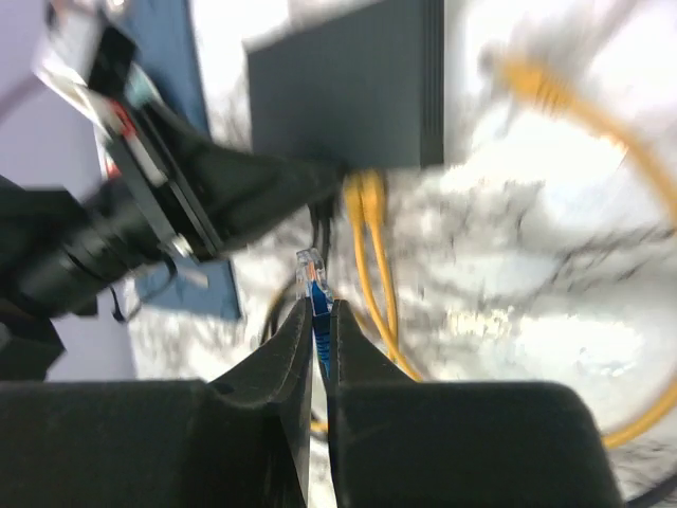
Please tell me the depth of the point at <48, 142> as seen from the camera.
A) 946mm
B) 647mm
B)

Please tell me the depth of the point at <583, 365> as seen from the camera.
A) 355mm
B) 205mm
B)

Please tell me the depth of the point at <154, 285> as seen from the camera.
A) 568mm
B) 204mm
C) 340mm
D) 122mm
A)

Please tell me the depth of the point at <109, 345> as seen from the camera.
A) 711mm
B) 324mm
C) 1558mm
A)

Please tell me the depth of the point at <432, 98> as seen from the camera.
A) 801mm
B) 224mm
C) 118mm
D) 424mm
B)

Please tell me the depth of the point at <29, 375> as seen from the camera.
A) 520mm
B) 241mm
B)

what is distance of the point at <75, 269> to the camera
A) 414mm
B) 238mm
B)

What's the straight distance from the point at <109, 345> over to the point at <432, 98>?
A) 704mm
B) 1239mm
A)

